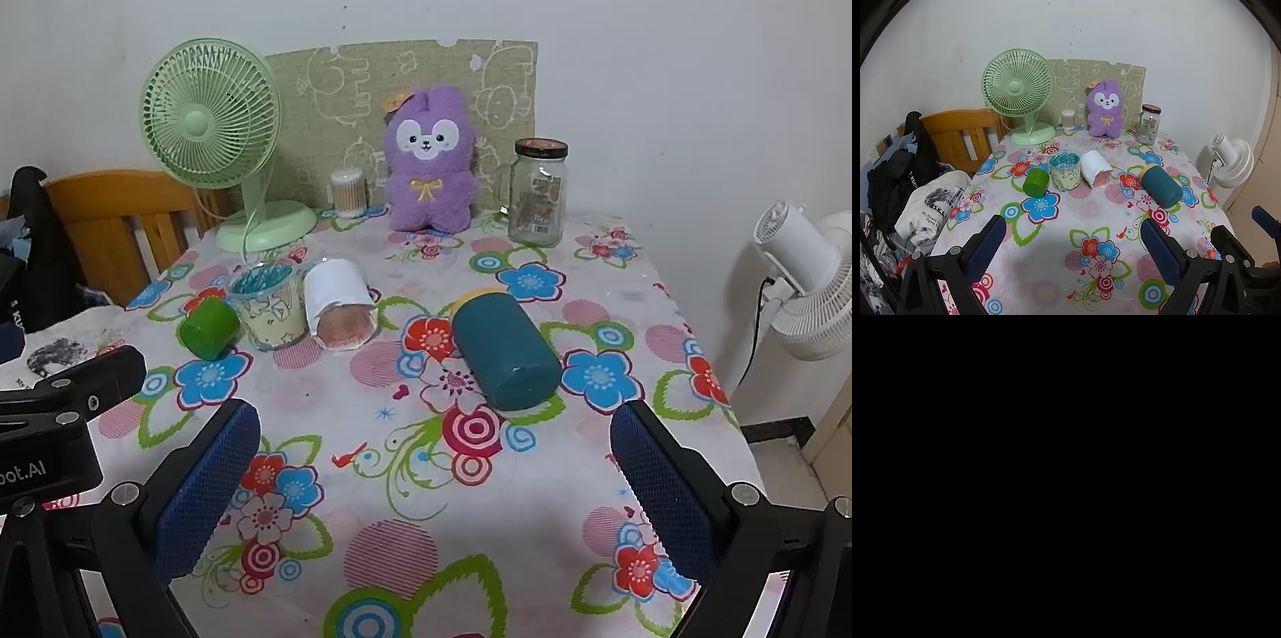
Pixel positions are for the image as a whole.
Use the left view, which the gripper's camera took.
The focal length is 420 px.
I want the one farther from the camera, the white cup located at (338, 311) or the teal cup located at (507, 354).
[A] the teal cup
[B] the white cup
[B]
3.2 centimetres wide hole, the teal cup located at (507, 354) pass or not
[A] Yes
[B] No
[B]
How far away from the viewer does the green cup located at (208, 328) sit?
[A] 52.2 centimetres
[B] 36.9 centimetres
[B]
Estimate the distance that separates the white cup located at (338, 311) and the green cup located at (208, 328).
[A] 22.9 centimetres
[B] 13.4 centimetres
[B]
